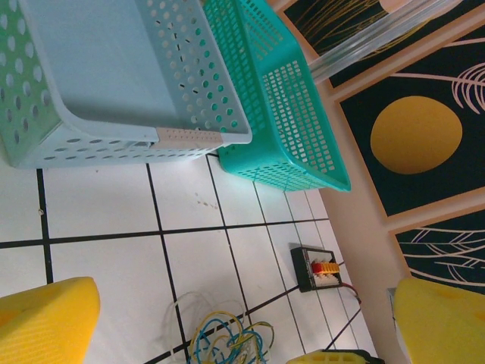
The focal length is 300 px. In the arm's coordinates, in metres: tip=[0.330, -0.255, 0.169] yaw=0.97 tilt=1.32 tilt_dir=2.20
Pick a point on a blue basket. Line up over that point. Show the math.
Blue basket: pixel (114, 76)
Going straight down, the gripper lands at: (21, 353)
Error right in the image ≈ -0.025 m (measured parallel to the ground, though from here the point appears right of the landing spot)
Error up in the image ≈ 0.245 m
Image right, in the arm's axes = (cos(yaw), sin(yaw)) = (cos(0.97), sin(0.97)) = (0.565, 0.825)
Image up, in the arm's axes = (-sin(yaw), cos(yaw)) = (-0.825, 0.565)
Move = error right × image right + error up × image up = -0.025 × (0.565, 0.825) + 0.245 × (-0.825, 0.565) = (-0.216, 0.118) m
New position = tip + move = (0.330, -0.255) + (-0.216, 0.118) = (0.114, -0.137) m
Length of the move = √((-0.216)² + 0.118²) = 0.246 m
Lined up to begin with (within 0.02 m)? 0.246 ≥ 0.02, so no
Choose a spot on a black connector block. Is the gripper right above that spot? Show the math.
Black connector block: pixel (317, 270)
Going straight down, the gripper lands at: (21, 353)
Error right in the image ≈ 0.360 m
Error up in the image ≈ 0.167 m
Image right, in the arm's axes = (cos(yaw), sin(yaw)) = (cos(0.97), sin(0.97)) = (0.565, 0.825)
Image up, in the arm's axes = (-sin(yaw), cos(yaw)) = (-0.825, 0.565)
Move = error right × image right + error up × image up = 0.360 × (0.565, 0.825) + 0.167 × (-0.825, 0.565) = (0.066, 0.391) m
New position = tip + move = (0.330, -0.255) + (0.066, 0.391) = (0.396, 0.136) m
Length of the move = √(0.066² + 0.391²) = 0.397 m
Lined up (within 0.02 m)? 0.397 ≥ 0.02, so no
